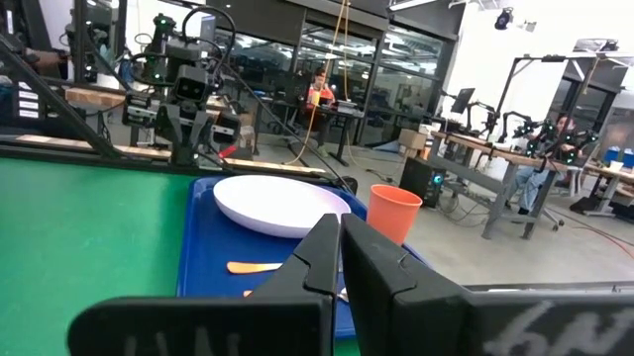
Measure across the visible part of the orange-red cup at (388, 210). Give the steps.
Physical span ≈ 7.2 cm
Edge pixels: (369, 201), (413, 222)
Span in the image = √((413 − 369)² + (222 − 201)²) = 49 px
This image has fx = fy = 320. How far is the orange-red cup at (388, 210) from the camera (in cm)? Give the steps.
Depth = focal length × physical span / span in the image = 320 × 7.2 / 49 = 47.0 cm
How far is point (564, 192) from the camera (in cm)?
453.4
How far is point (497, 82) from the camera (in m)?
4.392
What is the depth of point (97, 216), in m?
0.463
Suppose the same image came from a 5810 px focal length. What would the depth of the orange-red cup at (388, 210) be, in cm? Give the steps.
Depth = focal length × physical span / span in the image = 5810 × 7.2 / 49 = 853.7 cm
